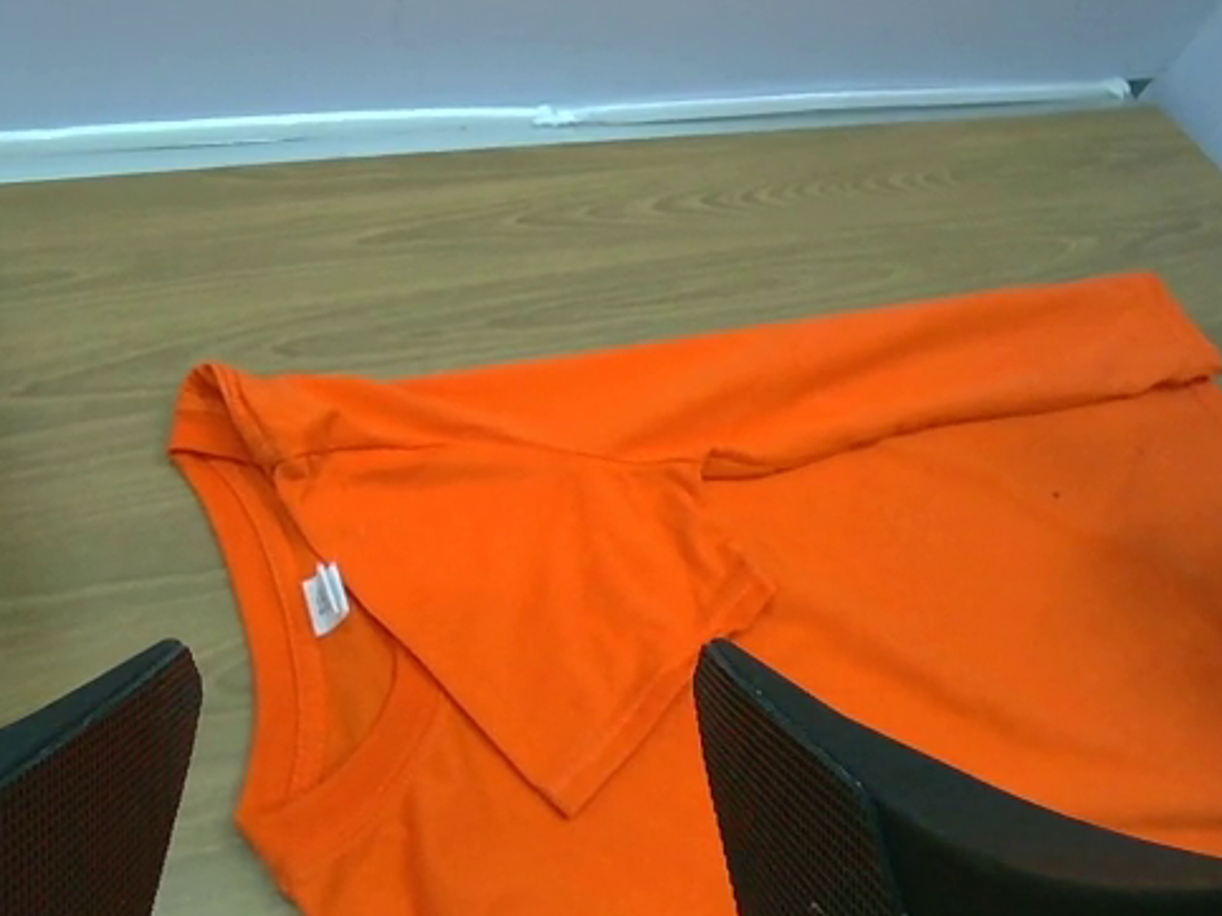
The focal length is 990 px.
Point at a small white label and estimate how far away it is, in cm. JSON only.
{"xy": [327, 590], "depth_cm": 41.9}
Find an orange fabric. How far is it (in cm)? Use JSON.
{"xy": [990, 514], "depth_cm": 52.3}
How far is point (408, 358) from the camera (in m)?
0.51
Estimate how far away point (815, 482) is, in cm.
51.3
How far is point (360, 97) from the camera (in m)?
0.61
